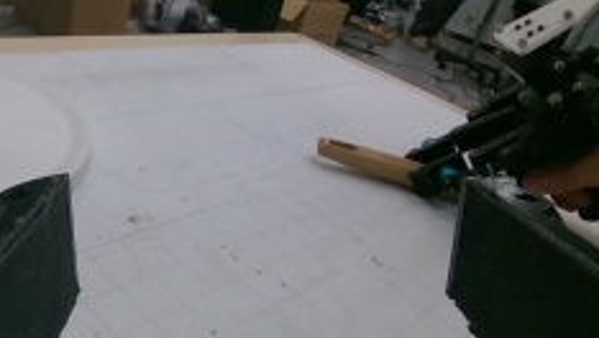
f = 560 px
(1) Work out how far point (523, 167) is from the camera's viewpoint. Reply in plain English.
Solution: Maybe 41.5 centimeters.
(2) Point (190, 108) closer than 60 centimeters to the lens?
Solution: yes
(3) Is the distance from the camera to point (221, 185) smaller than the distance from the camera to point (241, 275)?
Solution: no
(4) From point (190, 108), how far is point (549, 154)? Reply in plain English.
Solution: It comes to 26.8 centimeters.
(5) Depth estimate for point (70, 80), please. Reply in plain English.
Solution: 44.0 centimeters, roughly.
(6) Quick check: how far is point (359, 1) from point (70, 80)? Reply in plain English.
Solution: 367.4 centimeters or so.
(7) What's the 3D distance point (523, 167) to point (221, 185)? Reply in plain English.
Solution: About 21.1 centimeters, straight-line.
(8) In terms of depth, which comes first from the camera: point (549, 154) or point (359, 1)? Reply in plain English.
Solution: That would be point (549, 154).
